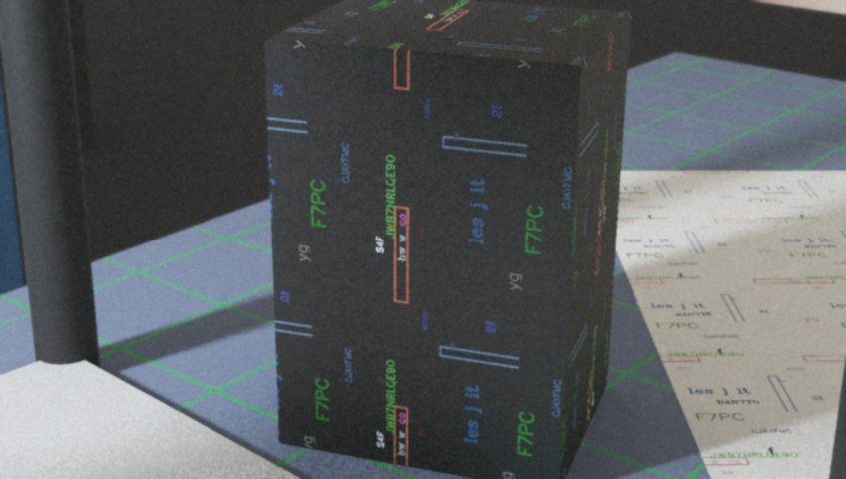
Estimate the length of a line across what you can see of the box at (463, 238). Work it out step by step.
Physical size ≈ 10.6 cm
Edges: (271, 226), (615, 248)
Size in the image = √((615 - 271)² + (248 - 226)²) = 345 px
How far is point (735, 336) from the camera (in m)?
0.468
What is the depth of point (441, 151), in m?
0.348
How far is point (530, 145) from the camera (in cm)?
33.9
